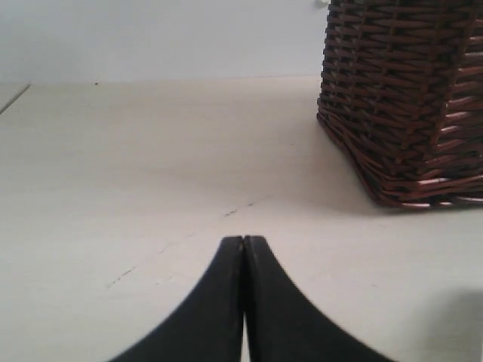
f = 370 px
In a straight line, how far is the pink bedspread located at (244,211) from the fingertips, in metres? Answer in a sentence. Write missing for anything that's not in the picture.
missing
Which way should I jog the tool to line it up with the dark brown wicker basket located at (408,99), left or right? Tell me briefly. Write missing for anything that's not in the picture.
right
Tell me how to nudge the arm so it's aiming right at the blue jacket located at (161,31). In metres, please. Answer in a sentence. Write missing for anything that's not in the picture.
missing
